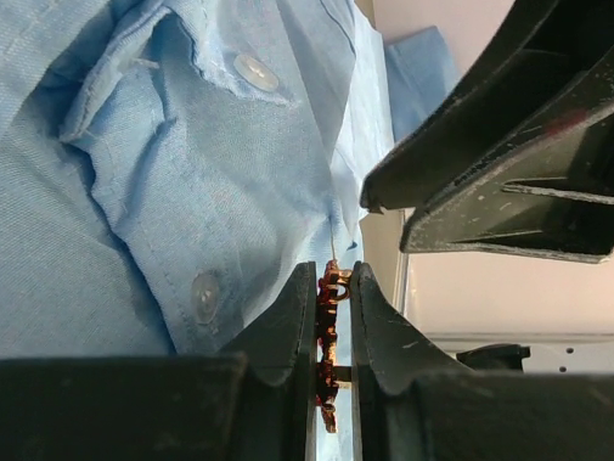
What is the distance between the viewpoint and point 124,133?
0.103 metres

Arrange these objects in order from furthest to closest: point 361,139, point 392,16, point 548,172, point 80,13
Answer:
point 392,16
point 361,139
point 548,172
point 80,13

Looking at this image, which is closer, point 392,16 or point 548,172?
point 548,172

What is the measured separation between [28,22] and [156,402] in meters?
0.067

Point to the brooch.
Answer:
[327,339]

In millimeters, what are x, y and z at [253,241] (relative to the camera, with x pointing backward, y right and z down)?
(-156, -17, 3)

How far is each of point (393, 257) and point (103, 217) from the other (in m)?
0.527

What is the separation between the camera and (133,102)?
0.106m

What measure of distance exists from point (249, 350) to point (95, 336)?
3.5 cm

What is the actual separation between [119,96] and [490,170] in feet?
0.333

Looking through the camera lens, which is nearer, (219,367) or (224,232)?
(219,367)

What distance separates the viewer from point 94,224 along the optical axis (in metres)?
0.096

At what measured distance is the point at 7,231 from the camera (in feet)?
0.254

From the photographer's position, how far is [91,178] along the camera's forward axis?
0.096 m

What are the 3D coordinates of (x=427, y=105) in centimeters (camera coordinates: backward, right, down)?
(-62.0, 16.1, -16.7)

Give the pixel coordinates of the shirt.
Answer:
(119, 163)

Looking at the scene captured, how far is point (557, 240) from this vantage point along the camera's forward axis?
0.533ft

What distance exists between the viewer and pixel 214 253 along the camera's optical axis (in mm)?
136

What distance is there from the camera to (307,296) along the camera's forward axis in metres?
0.113
